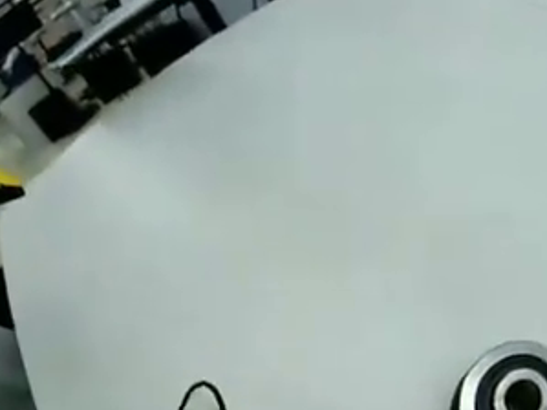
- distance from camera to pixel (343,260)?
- Approximately 176 millimetres.
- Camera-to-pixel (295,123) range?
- Approximately 281 millimetres.
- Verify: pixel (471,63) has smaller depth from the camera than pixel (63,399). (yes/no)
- No.
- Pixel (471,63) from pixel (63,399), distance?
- Approximately 363 millimetres.
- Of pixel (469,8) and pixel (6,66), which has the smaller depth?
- Pixel (469,8).
